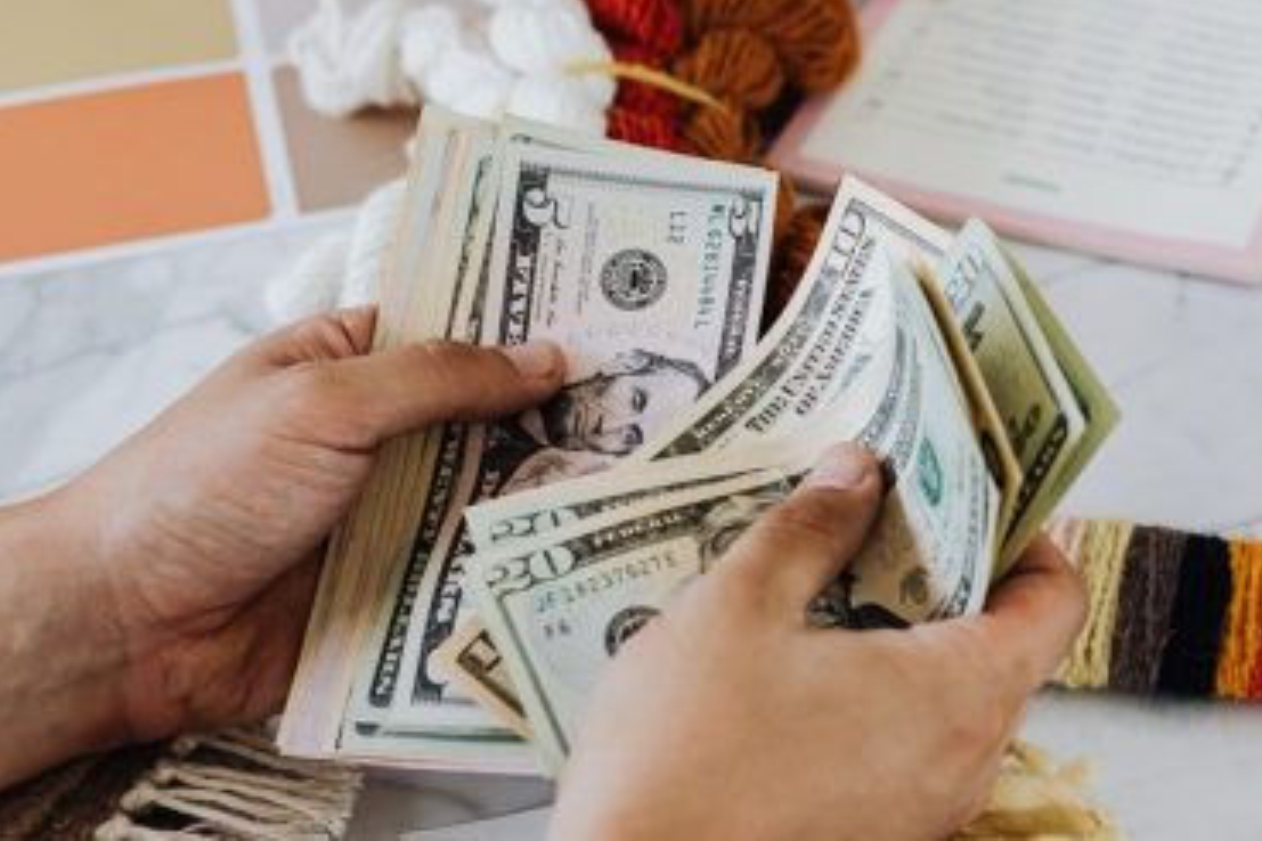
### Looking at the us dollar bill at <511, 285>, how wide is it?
Somewhere near 6.4 centimeters.

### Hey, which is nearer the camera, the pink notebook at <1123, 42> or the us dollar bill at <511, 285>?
The us dollar bill, it seems.

